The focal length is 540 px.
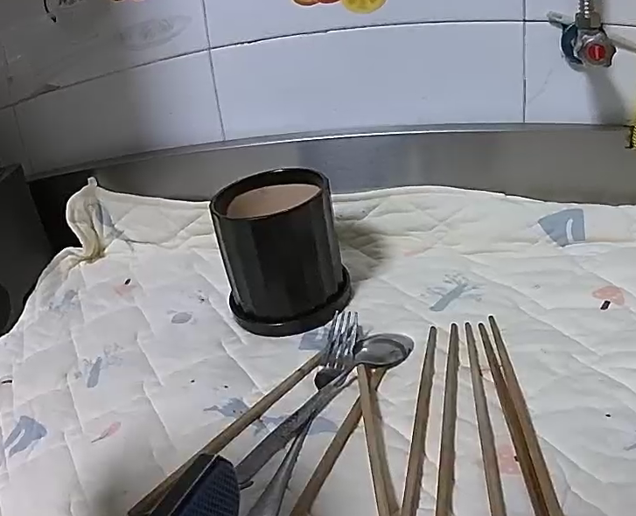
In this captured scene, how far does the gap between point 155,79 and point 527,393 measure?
0.52 m

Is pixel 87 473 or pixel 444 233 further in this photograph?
pixel 444 233

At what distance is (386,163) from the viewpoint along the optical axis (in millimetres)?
546

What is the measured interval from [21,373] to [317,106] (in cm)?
41.5

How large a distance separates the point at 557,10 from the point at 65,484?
0.59 meters

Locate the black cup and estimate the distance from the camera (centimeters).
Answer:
[277,255], 42.6 centimeters

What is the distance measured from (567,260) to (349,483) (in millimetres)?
299

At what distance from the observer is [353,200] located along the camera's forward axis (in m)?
0.57

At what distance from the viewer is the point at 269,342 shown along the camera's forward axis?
455 mm

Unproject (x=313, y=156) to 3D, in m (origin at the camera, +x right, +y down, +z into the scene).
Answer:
(-0.007, -0.107, 0.561)

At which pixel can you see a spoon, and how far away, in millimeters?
(387, 351), 413 millimeters

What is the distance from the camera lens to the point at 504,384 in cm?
35.4

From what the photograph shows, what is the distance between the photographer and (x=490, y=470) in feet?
0.96

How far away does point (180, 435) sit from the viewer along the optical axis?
14.76 inches

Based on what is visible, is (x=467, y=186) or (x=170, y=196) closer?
(x=467, y=186)

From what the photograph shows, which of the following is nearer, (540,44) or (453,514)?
(453,514)

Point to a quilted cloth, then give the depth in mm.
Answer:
[632, 308], 389 mm

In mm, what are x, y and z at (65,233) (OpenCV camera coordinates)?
(-357, -39, 688)

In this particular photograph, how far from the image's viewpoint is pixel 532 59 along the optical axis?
0.47 m

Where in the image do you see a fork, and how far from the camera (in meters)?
[338, 353], 0.421 meters

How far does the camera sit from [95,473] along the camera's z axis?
35.4 cm
